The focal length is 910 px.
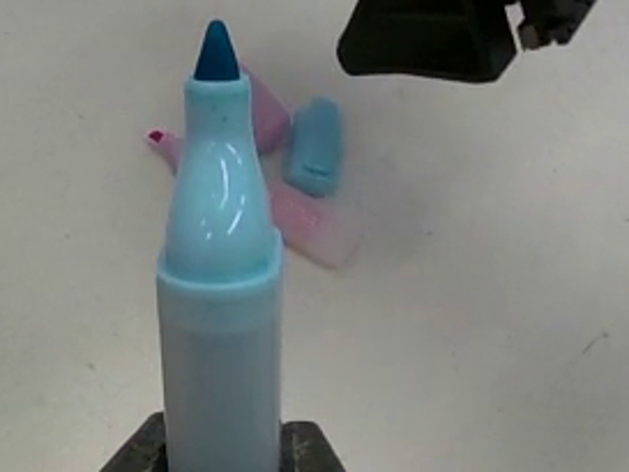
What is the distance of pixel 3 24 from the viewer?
423mm

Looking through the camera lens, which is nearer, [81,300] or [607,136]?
[81,300]

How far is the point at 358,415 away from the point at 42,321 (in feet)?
0.449

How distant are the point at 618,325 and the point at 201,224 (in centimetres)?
38.6

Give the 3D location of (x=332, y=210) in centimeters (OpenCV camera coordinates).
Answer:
(0.8, -1.1, 42.8)

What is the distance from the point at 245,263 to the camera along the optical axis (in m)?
0.101

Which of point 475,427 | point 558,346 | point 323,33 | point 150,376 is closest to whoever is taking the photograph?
point 150,376

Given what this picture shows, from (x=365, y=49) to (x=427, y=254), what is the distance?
11.2cm

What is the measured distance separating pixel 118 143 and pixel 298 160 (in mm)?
82

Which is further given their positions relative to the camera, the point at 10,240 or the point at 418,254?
the point at 418,254

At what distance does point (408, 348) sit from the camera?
15.92 inches

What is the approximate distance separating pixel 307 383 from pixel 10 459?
12.5 cm

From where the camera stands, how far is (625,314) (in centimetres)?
45.3

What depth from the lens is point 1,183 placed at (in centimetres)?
38.3

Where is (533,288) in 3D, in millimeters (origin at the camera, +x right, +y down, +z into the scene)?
(105, 26, 442)

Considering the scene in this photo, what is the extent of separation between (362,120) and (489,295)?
0.107 metres

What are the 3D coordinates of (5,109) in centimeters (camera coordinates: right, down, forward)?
(-13.7, -5.6, 40.2)

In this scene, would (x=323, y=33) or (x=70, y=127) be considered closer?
(x=70, y=127)

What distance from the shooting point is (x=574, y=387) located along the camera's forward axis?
1.384 feet

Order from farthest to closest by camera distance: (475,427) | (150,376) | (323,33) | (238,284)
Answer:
(323,33)
(475,427)
(150,376)
(238,284)

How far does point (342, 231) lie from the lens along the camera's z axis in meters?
0.424

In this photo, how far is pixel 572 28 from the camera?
316mm

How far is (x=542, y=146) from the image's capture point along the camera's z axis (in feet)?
1.608
